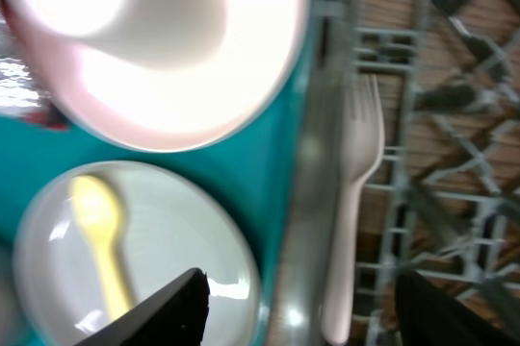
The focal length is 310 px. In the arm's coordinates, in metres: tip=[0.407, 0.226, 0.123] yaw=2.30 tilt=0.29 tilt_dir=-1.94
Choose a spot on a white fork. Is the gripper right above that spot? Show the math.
White fork: at (336, 312)
Where the gripper would land: (324, 194)
Gap right in the image ≈ 0.011 m
Gap up in the image ≈ -0.063 m
Image right, in the arm's axes = (cos(yaw), sin(yaw)) = (cos(2.30), sin(2.30)) = (-0.666, 0.746)
Image up, in the arm's axes = (-sin(yaw), cos(yaw)) = (-0.746, -0.666)
Move = gap right × image right + gap up × image up = 0.011 × (-0.666, 0.746) + (-0.063) × (-0.746, -0.666) = (0.040, 0.050) m
New position = tip + move = (0.407, 0.226) + (0.040, 0.050) = (0.447, 0.276) m
Distance to move = √(0.040² + 0.050²) = 0.064 m
Lined up (within 0.02 m)? 0.064 ≥ 0.02, so no
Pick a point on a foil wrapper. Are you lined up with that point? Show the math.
Foil wrapper: at (21, 100)
Where the gripper would land: (324, 194)
Gap right in the image ≈ -0.199 m
Gap up in the image ≈ 0.061 m
Image right, in the arm's axes = (cos(yaw), sin(yaw)) = (cos(2.30), sin(2.30)) = (-0.666, 0.746)
Image up, in the arm's axes = (-sin(yaw), cos(yaw)) = (-0.746, -0.666)
Move = gap right × image right + gap up × image up = -0.199 × (-0.666, 0.746) + 0.061 × (-0.746, -0.666) = (0.087, -0.189) m
New position = tip + move = (0.407, 0.226) + (0.087, -0.189) = (0.494, 0.037) m
Distance to move = √(0.087² + (-0.189)²) = 0.208 m
Lined up (within 0.02 m)? 0.208 ≥ 0.02, so no
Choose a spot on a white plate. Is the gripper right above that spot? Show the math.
White plate: at (182, 235)
Where the gripper would land: (324, 194)
Gap right in the image ≈ -0.106 m
Gap up in the image ≈ -0.038 m
Image right, in the arm's axes = (cos(yaw), sin(yaw)) = (cos(2.30), sin(2.30)) = (-0.666, 0.746)
Image up, in the arm's axes = (-sin(yaw), cos(yaw)) = (-0.746, -0.666)
Move = gap right × image right + gap up × image up = -0.106 × (-0.666, 0.746) + (-0.038) × (-0.746, -0.666) = (0.099, -0.054) m
New position = tip + move = (0.407, 0.226) + (0.099, -0.054) = (0.506, 0.172) m
Distance to move = √(0.099² + (-0.054)²) = 0.113 m
Lined up (within 0.02 m)? 0.113 ≥ 0.02, so no
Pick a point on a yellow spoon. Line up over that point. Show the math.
Yellow spoon: at (96, 207)
Where the gripper would land: (324, 194)
Gap right in the image ≈ -0.170 m
Gap up in the image ≈ -0.016 m
Image right, in the arm's axes = (cos(yaw), sin(yaw)) = (cos(2.30), sin(2.30)) = (-0.666, 0.746)
Image up, in the arm's axes = (-sin(yaw), cos(yaw)) = (-0.746, -0.666)
Move = gap right × image right + gap up × image up = -0.170 × (-0.666, 0.746) + (-0.016) × (-0.746, -0.666) = (0.125, -0.116) m
New position = tip + move = (0.407, 0.226) + (0.125, -0.116) = (0.532, 0.110) m
Distance to move = √(0.125² + (-0.116)²) = 0.171 m
Already lined up (within 0.02 m)? 0.171 ≥ 0.02, so no
